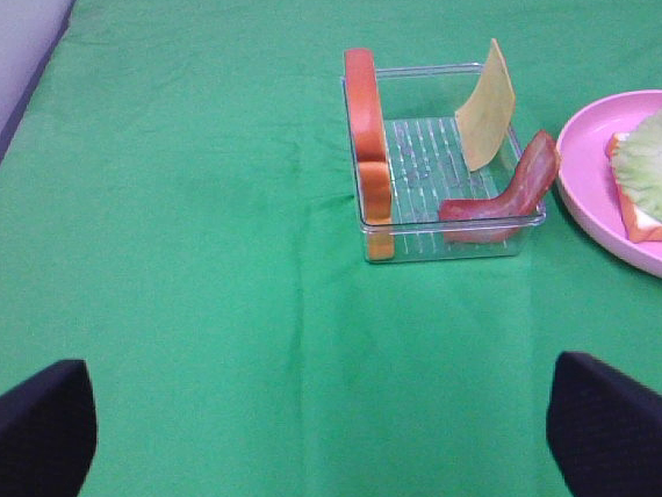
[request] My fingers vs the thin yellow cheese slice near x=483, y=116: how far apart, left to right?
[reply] right: 0.146 m
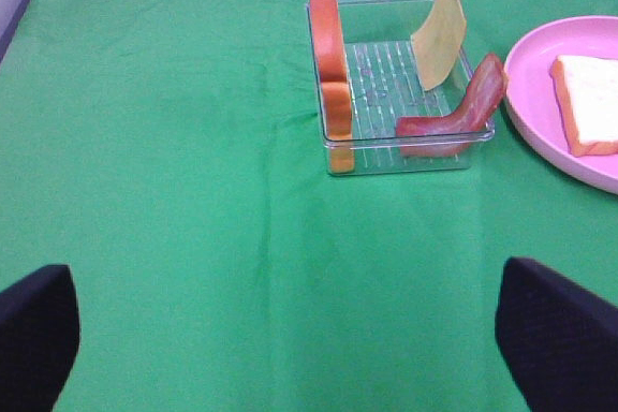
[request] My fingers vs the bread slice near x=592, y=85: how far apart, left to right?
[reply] right: 0.268 m
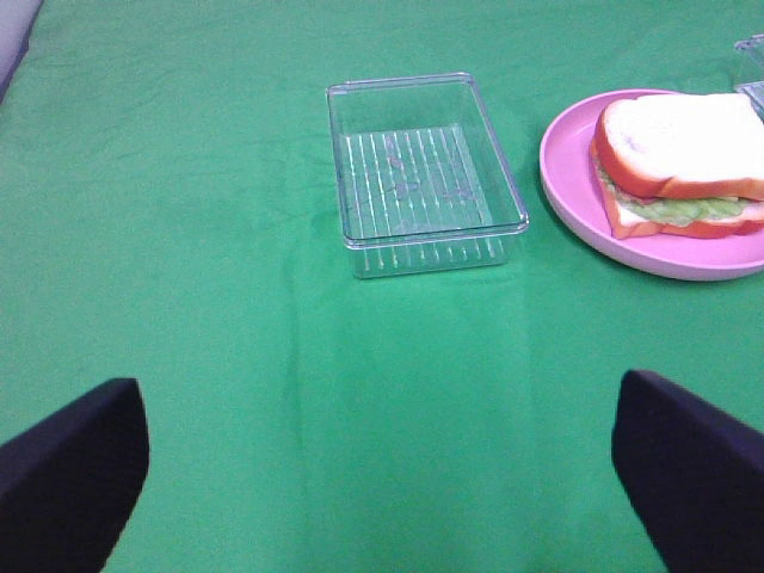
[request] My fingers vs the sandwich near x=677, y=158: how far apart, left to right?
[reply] right: 0.230 m
